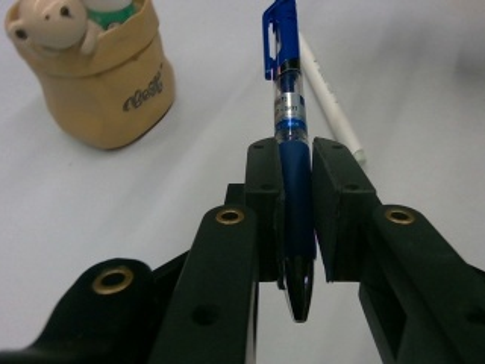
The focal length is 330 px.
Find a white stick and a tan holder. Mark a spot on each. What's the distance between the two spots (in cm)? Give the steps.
White stick: pixel (346, 132), depth ~ 22.7 cm
Tan holder: pixel (109, 88), depth ~ 18.9 cm
Difference across the image ~ 14.6 cm
Depth difference = 22.7 - 18.9 = 3.8 cm
Straight-line distance = sqrt(difference across the image**2 + depth difference**2) = sqrt(14.6**2 + 3.8**2) = 15.1 cm
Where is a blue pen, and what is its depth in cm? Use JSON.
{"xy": [279, 17], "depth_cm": 13.7}
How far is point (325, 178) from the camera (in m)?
0.088
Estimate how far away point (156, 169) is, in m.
0.219
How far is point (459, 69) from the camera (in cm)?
28.3
